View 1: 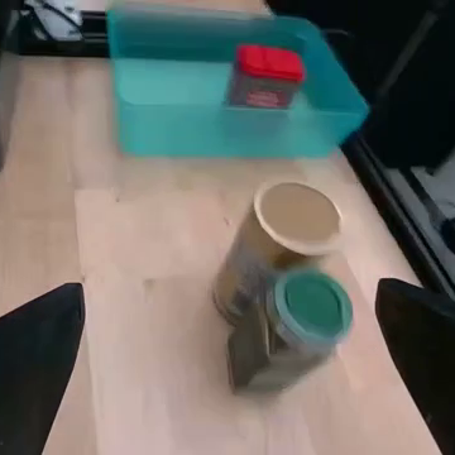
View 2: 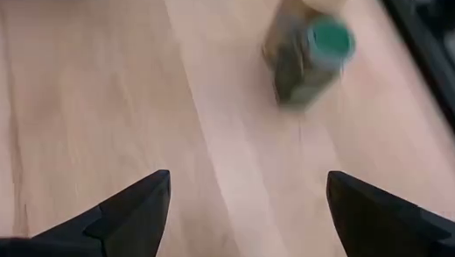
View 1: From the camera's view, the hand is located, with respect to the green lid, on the left.
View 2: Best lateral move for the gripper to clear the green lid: left.
